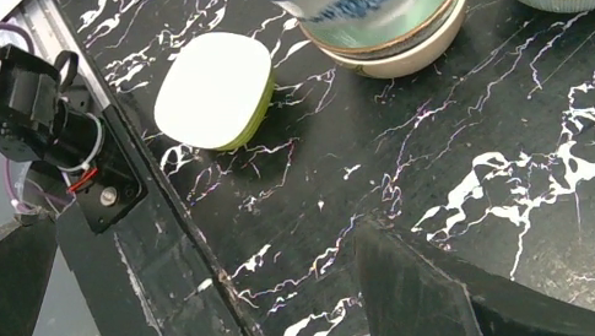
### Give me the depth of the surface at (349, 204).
414mm

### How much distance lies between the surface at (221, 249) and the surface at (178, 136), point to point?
101mm

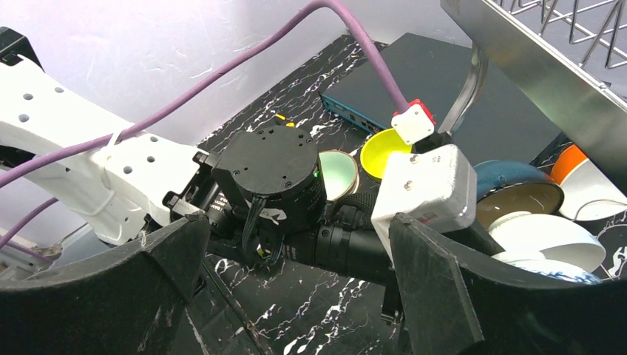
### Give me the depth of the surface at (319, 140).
712mm

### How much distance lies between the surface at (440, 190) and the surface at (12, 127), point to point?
308mm

